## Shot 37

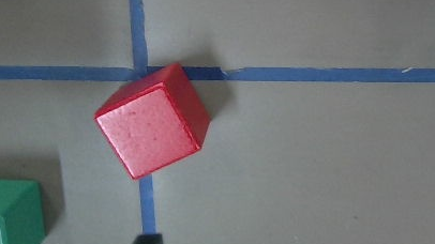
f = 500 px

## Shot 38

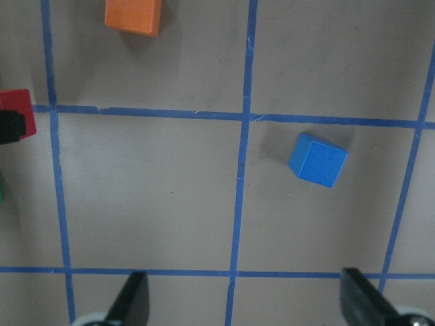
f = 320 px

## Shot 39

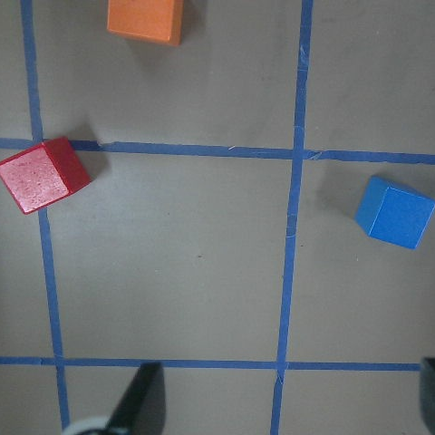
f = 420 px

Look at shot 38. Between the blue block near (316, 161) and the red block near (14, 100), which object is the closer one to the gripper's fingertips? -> The blue block.
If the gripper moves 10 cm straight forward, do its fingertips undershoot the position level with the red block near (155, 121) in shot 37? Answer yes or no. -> Yes.
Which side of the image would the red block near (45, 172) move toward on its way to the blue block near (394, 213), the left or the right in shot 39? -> Right.
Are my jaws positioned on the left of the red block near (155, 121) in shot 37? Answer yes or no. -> No.
